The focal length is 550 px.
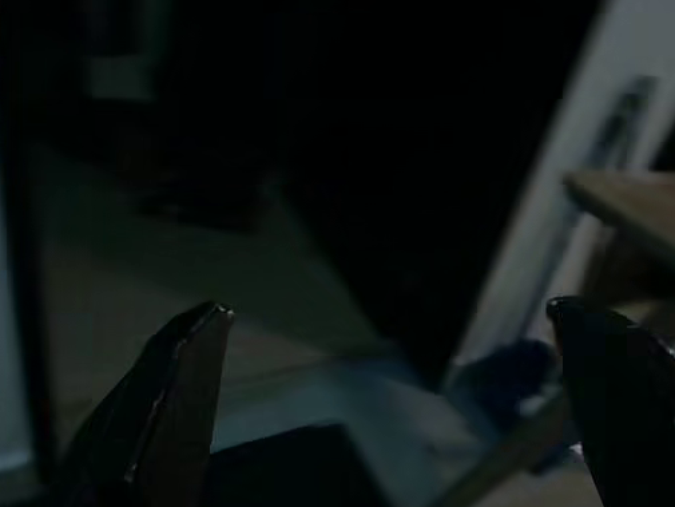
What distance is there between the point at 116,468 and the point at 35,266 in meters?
0.73

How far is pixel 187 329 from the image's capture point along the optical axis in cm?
9.2

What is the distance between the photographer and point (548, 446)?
64.0 centimetres

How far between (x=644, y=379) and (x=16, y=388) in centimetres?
90.6

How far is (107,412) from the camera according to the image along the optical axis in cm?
7.7

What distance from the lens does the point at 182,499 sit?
78 mm

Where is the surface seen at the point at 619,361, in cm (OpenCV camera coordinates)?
(4.4, 1.7, 8.4)

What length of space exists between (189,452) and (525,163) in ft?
3.10

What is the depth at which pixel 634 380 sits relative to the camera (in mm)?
79

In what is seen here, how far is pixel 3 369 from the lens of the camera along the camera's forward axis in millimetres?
779

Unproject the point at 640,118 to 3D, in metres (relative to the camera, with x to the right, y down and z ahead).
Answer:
(0.560, -0.249, 0.982)

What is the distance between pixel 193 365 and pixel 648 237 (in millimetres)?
488

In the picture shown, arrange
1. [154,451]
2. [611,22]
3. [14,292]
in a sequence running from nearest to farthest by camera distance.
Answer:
[154,451] → [14,292] → [611,22]

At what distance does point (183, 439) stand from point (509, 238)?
100.4 cm

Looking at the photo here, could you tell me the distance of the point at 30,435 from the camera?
0.86 meters

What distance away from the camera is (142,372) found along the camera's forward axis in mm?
83

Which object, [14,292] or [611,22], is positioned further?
[611,22]

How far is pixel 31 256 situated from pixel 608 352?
73.5cm

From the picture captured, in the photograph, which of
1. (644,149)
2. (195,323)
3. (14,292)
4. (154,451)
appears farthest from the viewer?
(644,149)

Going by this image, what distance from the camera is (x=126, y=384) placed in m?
0.08

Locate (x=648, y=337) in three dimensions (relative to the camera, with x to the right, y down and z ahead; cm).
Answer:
(4.9, 1.3, 8.5)

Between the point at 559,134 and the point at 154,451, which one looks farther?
the point at 559,134
